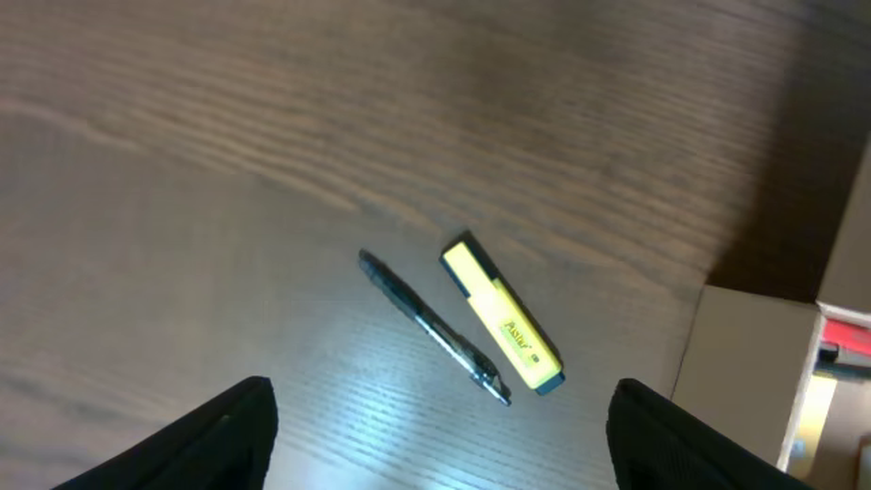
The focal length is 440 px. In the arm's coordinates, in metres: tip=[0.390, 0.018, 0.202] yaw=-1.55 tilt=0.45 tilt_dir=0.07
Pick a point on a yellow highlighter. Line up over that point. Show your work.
Yellow highlighter: at (467, 263)
Where the gripper would land: (445, 291)
Offset right in the image ≈ 0.014 m
Offset up in the image ≈ 0.021 m
Image right, in the arm's axes = (cos(yaw), sin(yaw)) = (cos(-1.55), sin(-1.55)) = (0.021, -1.000)
Image up, in the arm's axes = (-sin(yaw), cos(yaw)) = (1.000, 0.021)
Move = offset right * image right + offset up * image up = 0.014 * (0.021, -1.000) + 0.021 * (1.000, 0.021) = (0.021, -0.014) m
New position = tip + move = (0.390, 0.018) + (0.021, -0.014) = (0.411, 0.004) m
Distance to move = sqrt(0.021^2 + (-0.014)^2) = 0.025 m
Lined up to begin with (within 0.02 m)? 0.025 >= 0.02, so no
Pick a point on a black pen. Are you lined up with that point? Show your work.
Black pen: at (385, 279)
Where the gripper would land: (445, 291)
Offset right in the image ≈ -0.041 m
Offset up in the image ≈ 0.009 m
Image right, in the arm's axes = (cos(yaw), sin(yaw)) = (cos(-1.55), sin(-1.55)) = (0.021, -1.000)
Image up, in the arm's axes = (-sin(yaw), cos(yaw)) = (1.000, 0.021)
Move = offset right * image right + offset up * image up = -0.041 * (0.021, -1.000) + 0.009 * (1.000, 0.021) = (0.008, 0.041) m
New position = tip + move = (0.390, 0.018) + (0.008, 0.041) = (0.398, 0.059) m
Distance to move = sqrt(0.008^2 + 0.041^2) = 0.042 m
Lined up (within 0.02 m)? 0.042 >= 0.02, so no
